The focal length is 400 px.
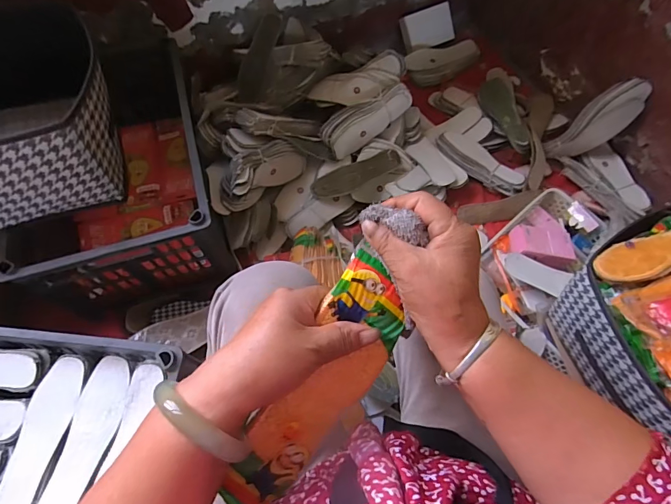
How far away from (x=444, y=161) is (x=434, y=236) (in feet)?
2.527

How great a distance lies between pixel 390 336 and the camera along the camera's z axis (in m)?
0.309

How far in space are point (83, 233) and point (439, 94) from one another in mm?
975

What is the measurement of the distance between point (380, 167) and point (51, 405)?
770mm

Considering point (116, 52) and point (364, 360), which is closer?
point (364, 360)

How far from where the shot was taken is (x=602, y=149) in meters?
1.040

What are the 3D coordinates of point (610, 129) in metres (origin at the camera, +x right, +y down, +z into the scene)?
(0.664, -0.296, 0.963)

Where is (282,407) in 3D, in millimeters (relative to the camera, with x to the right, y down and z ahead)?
(-39, 115, 296)

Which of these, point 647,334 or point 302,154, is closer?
point 647,334

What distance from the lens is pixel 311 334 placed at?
270mm

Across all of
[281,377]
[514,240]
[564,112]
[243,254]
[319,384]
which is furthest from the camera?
[564,112]

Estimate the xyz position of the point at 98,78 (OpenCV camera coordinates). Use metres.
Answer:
(-0.360, -0.262, 0.605)

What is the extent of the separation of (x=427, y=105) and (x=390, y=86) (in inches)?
9.78

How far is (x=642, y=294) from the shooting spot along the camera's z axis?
56.9cm

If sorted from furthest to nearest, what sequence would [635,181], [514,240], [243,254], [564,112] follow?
1. [564,112]
2. [635,181]
3. [243,254]
4. [514,240]

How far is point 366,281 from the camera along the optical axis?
297mm

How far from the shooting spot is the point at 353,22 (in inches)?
44.63

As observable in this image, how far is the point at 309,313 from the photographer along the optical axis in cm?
28.3

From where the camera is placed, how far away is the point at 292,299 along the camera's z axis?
0.923 ft

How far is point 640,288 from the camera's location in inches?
22.67

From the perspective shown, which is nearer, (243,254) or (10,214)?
(10,214)

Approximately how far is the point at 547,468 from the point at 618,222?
74.8 cm

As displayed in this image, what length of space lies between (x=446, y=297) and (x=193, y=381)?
0.173 metres
